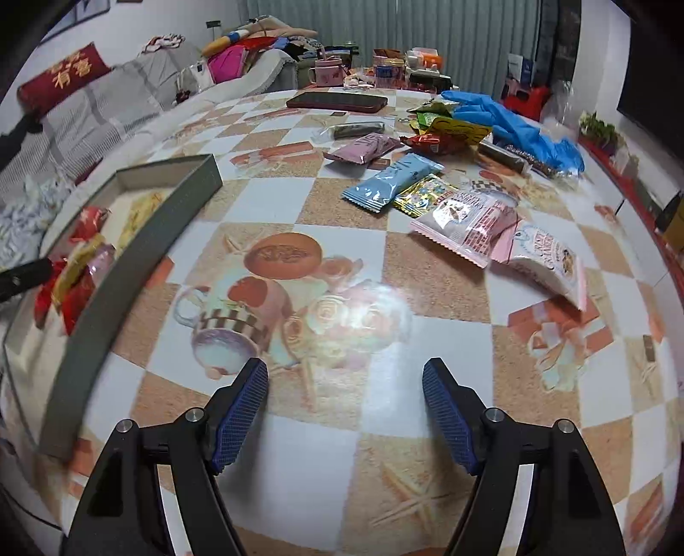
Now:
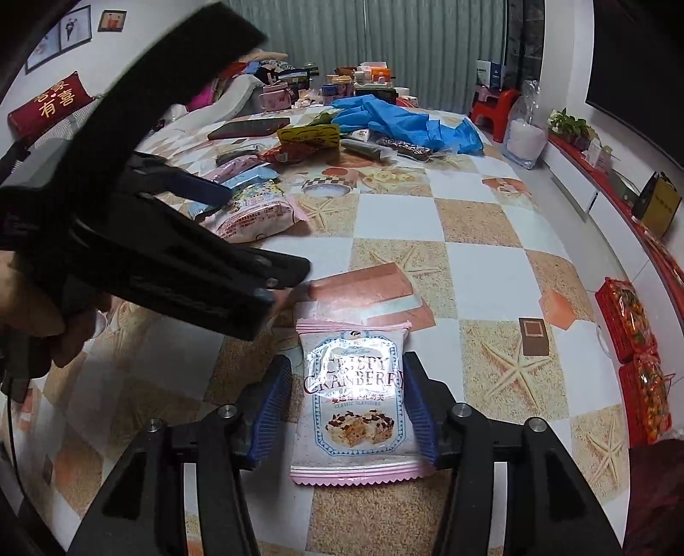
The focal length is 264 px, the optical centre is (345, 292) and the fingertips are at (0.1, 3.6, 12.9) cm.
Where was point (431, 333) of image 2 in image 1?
[612, 347]
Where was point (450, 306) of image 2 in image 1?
[616, 325]
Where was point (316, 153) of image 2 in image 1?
[460, 149]
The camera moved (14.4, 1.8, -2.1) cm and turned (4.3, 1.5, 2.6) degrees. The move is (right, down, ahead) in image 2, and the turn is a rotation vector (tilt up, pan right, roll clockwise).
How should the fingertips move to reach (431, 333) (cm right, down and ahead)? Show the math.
In image 1: (612, 347)
Lens distortion: too large to triangulate
Depth ≈ 13.3 cm
Right of the camera ≈ 4.6 cm
Down from the camera ≈ 2.2 cm
From the fingertips = (right, down, depth) − fingertips = (4.6, 2.2, 13.3) − (0.1, 3.6, 12.9) = (4.5, -1.4, 0.4) cm
Between the fingers? maybe
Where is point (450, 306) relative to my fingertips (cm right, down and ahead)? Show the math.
In image 1: (616, 325)
Lens distortion: too large to triangulate
Depth ≈ 14.2 cm
Right of the camera ≈ 6.0 cm
Down from the camera ≈ 0.8 cm
From the fingertips = (right, down, depth) − fingertips = (6.0, 0.8, 14.2) − (0.1, 3.6, 12.9) = (5.9, -2.8, 1.3) cm
Between the fingers? no
